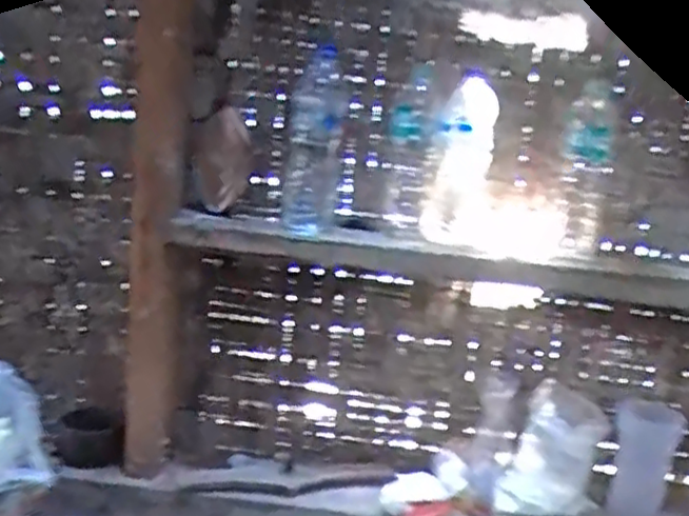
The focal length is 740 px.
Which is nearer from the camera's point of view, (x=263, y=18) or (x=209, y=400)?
(x=263, y=18)

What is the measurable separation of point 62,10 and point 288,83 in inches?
11.54

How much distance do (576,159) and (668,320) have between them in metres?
0.279

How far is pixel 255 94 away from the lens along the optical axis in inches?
39.72

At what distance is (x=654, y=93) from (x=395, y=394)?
1.798 feet

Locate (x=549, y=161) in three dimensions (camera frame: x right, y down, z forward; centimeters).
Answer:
(28.0, -13.2, 100.5)

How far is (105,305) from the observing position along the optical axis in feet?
3.516

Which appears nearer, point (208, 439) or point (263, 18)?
point (263, 18)

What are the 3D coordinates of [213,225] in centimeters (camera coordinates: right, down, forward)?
(-17.4, -4.3, 97.4)

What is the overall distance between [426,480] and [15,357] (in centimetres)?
62.0

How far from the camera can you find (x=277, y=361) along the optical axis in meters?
1.085

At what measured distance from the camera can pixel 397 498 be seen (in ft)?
3.314

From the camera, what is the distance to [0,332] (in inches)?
42.83

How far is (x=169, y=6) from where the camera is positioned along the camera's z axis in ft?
2.781

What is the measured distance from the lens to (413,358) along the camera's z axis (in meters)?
1.068

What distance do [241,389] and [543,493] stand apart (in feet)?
1.501

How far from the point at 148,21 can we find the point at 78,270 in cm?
41.8

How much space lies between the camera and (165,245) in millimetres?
959

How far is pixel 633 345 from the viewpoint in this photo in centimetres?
103.6

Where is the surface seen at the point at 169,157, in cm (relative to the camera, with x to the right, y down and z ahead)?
(-22.0, -12.6, 92.1)
